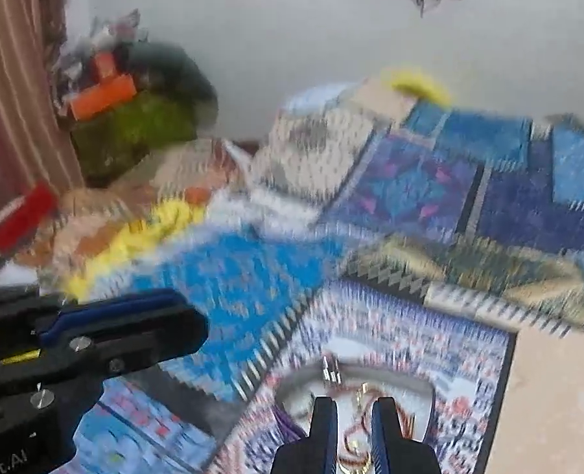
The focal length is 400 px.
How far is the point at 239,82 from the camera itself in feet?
5.73

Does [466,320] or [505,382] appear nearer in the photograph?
[505,382]

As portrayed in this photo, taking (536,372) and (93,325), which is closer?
(93,325)

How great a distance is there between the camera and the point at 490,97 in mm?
1288

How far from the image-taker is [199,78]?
1.71m

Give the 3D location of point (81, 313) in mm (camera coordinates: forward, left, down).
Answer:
(123, 73, 23)

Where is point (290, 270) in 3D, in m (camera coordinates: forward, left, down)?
(0.420, 0.001, 0.035)

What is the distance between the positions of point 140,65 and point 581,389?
5.948ft

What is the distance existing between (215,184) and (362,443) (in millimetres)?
977

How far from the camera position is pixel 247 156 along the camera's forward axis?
1.12 metres

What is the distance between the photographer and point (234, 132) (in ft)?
6.27

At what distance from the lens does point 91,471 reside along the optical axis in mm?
232

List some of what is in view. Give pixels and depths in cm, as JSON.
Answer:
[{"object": "patchwork bedspread", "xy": [573, 402], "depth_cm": 22.4}, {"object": "shallow white tray", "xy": [412, 395], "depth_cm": 23.0}]

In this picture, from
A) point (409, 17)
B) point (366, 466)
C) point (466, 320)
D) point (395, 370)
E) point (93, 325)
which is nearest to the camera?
point (93, 325)

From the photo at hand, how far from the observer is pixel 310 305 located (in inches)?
13.46

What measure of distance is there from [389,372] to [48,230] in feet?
3.42

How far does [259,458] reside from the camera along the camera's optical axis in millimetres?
227

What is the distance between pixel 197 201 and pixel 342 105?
0.47 meters
